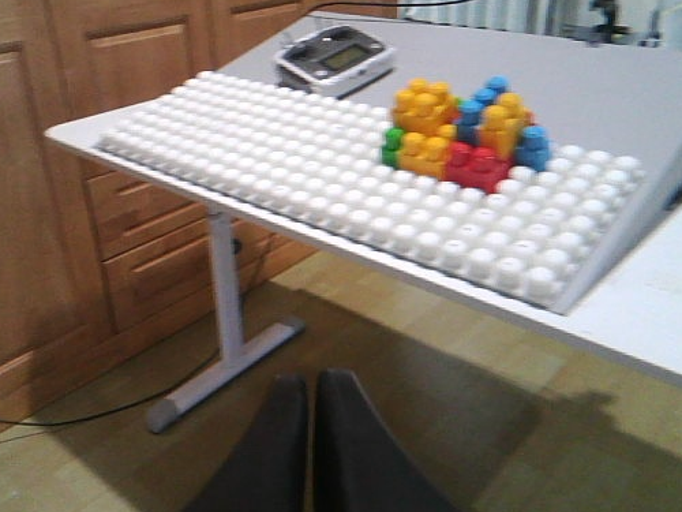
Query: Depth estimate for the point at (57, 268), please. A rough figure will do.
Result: Roughly 1.4 meters
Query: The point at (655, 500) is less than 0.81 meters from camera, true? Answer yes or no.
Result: No
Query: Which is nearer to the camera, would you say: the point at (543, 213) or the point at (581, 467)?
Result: The point at (543, 213)
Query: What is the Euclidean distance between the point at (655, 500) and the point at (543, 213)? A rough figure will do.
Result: Roughly 0.8 meters
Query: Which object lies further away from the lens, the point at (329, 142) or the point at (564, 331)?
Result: The point at (329, 142)
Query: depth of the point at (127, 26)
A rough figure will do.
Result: Roughly 1.4 meters
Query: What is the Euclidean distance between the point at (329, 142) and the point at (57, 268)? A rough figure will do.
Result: Roughly 0.8 meters
